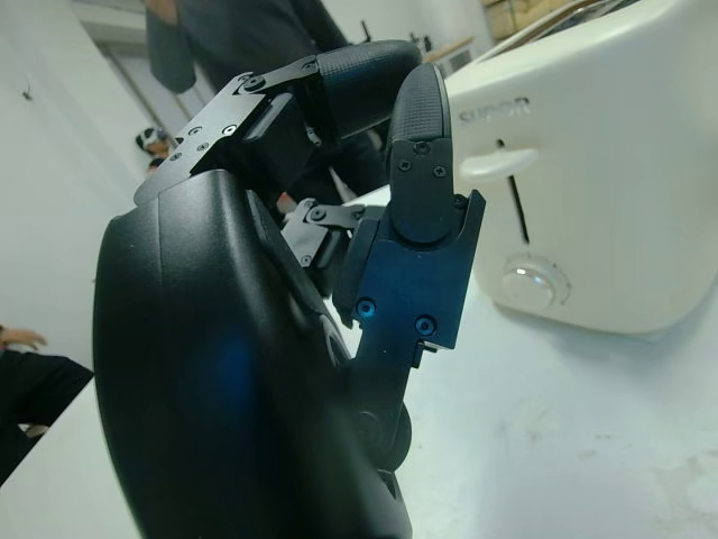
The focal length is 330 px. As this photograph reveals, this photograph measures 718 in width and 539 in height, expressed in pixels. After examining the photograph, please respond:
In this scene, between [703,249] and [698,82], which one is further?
[703,249]

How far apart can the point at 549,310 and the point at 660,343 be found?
57mm

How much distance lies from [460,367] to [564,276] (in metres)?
0.092

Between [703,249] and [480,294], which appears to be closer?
[703,249]

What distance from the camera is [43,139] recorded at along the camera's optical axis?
149.4 centimetres

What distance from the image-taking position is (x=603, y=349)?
0.644ft

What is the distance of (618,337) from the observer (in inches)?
7.78

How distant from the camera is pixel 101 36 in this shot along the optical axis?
2.071 m

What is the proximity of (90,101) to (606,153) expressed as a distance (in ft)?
7.713

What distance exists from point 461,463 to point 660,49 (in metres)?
0.205

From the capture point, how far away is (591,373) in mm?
188

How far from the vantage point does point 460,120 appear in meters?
0.174

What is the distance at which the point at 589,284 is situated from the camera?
0.582 ft

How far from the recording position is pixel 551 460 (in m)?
0.163

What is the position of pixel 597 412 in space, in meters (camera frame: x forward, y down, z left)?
(0.170, 0.078, -0.127)

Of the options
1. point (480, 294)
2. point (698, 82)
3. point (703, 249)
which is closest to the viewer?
point (698, 82)

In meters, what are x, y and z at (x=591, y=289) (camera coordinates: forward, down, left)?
(0.178, 0.015, -0.130)

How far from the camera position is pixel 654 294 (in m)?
0.164

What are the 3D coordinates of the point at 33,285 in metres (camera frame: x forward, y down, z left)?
(1.313, 0.100, 1.269)

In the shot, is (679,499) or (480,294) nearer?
(679,499)

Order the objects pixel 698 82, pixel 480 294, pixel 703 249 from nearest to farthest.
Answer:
1. pixel 698 82
2. pixel 703 249
3. pixel 480 294

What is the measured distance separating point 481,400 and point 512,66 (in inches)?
7.18

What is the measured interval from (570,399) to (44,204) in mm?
1939
